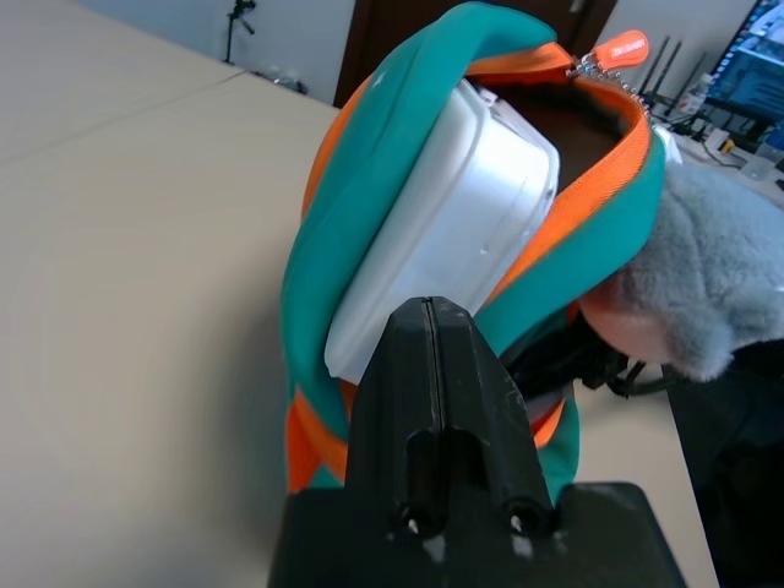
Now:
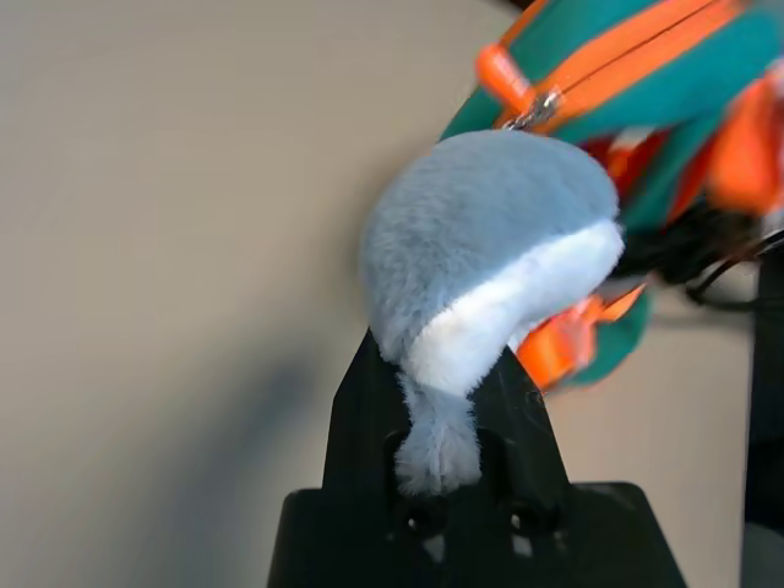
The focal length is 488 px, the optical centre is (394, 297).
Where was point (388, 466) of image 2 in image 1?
on the gripper
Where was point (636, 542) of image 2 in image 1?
on the gripper
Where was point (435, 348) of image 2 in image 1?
moved
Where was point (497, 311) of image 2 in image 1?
moved
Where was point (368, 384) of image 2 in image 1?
on the gripper
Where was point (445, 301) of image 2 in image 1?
moved
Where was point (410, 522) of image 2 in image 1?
on the gripper
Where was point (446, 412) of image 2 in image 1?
moved
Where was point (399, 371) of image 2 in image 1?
moved
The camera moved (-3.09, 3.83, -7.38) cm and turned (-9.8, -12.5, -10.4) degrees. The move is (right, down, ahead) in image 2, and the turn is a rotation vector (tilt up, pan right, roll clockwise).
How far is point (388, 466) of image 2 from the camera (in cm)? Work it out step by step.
Same point in image 1: it moves with the camera, so can't triangulate
Depth ≈ 7.3 cm
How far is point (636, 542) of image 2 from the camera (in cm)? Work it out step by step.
Same point in image 1: it moves with the camera, so can't triangulate
Depth ≈ 6.0 cm
